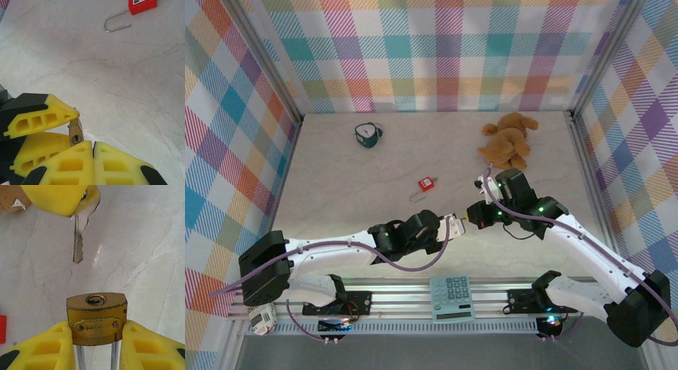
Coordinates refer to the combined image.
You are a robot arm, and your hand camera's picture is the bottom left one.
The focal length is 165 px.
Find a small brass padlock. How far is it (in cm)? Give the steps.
Pixel: (96, 315)
Opposite edges: (67, 321), (126, 316)
Size in pixels = sqrt((126 - 67)**2 + (321 - 316)**2) = 59 px
Physical size ~ 3.0 cm
Depth = focal length * physical size / size in pixels = 165 * 3.0 / 59 = 8.4 cm
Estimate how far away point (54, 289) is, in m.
0.265
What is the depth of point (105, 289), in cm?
23.3
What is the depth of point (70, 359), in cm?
5.9
